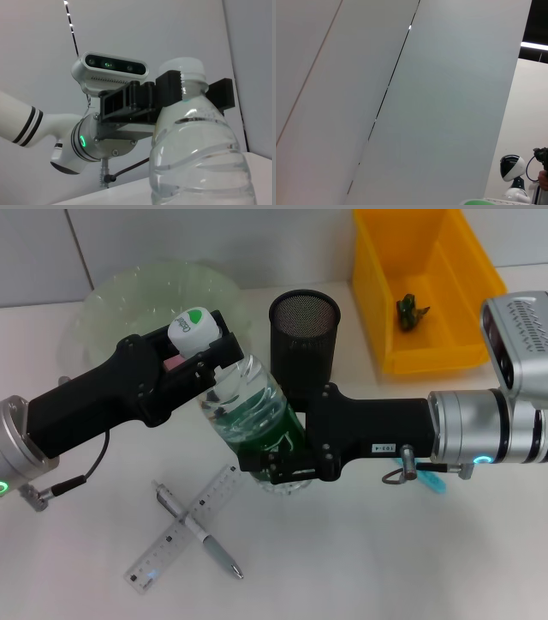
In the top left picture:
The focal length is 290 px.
What distance is the surface at <9, 109> from the camera at? -> About 0.319m.
Please determine how far apart the surface at <126, 74> and the surface at <180, 54> are. -> About 0.519m.
Which is nearest the camera out of the surface at <267, 174> and the surface at <126, 74>? -> The surface at <126, 74>.
What's the distance to the surface at <24, 57> from the camera position? -> About 0.707m.
How far off is the surface at <247, 102> from whoever took this picture? -> About 0.789m.
Camera-to-surface at <118, 33> range? -> About 0.754m.
Depth reading at the surface at <180, 54>? -> About 0.786m.
How far is the surface at <24, 57> from the surface at <247, 102>? -> About 0.577m.
